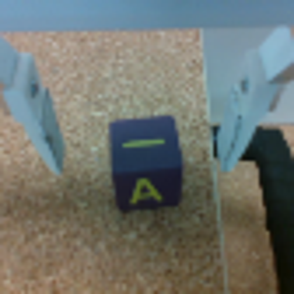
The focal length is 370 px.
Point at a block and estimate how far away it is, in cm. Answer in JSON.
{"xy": [145, 155], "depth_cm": 17.6}
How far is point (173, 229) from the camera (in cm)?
19.3
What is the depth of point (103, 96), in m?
0.260
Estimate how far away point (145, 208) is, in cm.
19.8
